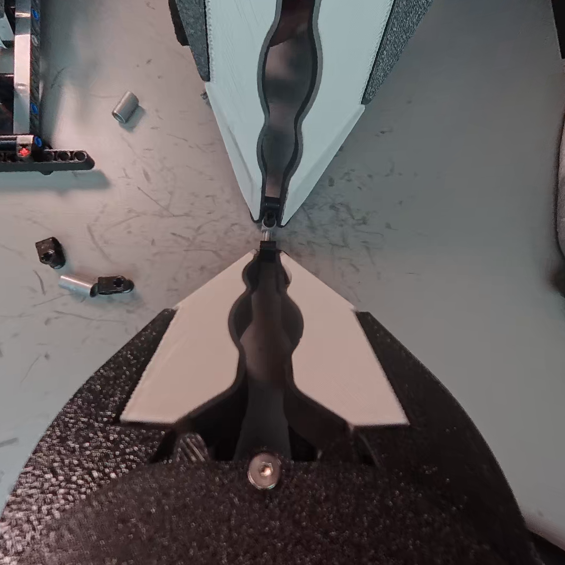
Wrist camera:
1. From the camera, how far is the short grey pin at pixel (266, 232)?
about 157 mm
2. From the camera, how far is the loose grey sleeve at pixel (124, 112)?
about 159 mm
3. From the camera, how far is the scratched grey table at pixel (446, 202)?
about 173 mm
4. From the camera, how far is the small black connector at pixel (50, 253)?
about 137 mm
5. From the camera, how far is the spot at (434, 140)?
about 182 mm
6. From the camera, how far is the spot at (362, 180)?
about 171 mm
